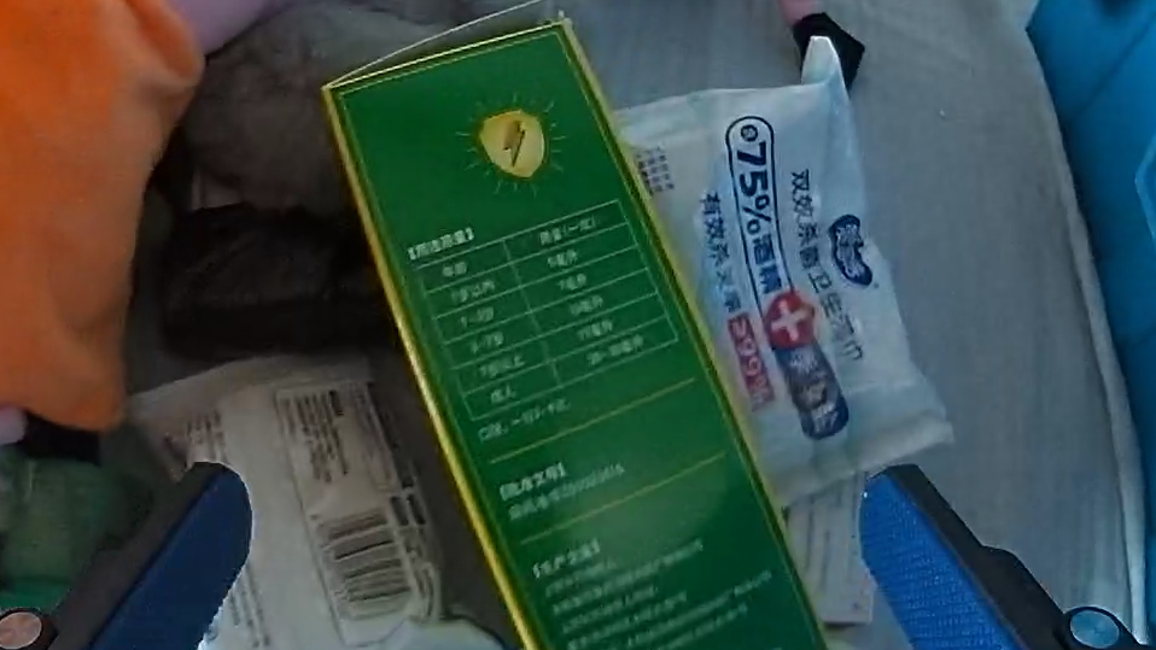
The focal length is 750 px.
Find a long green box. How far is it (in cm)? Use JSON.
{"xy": [560, 396], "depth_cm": 12.9}
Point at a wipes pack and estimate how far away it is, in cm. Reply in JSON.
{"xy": [801, 275], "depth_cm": 17.3}
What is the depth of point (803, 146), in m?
0.169
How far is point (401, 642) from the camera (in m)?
0.128
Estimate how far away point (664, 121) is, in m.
0.171
